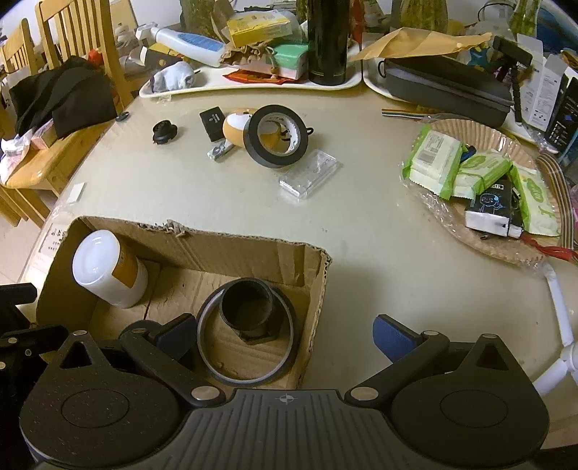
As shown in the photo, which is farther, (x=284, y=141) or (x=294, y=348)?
(x=284, y=141)

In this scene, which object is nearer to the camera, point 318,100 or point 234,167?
point 234,167

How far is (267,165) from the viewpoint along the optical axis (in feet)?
0.92

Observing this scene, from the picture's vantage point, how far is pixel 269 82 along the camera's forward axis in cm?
37.3

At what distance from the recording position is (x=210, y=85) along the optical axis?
41.3 cm

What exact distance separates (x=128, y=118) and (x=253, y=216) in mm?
364

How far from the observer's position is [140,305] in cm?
22.9

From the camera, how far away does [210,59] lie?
0.42 meters

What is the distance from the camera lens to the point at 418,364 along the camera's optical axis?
0.214 ft

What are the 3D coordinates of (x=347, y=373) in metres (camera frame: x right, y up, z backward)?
(0.049, -0.097, -0.196)

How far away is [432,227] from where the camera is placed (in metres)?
0.25

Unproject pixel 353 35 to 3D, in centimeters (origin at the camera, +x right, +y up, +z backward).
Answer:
(19.6, 61.9, -58.0)

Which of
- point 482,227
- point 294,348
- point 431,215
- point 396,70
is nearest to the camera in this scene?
point 294,348

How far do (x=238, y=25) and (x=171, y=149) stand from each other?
0.25 meters

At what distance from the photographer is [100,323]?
22.1 centimetres

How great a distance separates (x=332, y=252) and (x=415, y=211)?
0.10m

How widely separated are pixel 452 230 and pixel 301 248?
0.549 feet
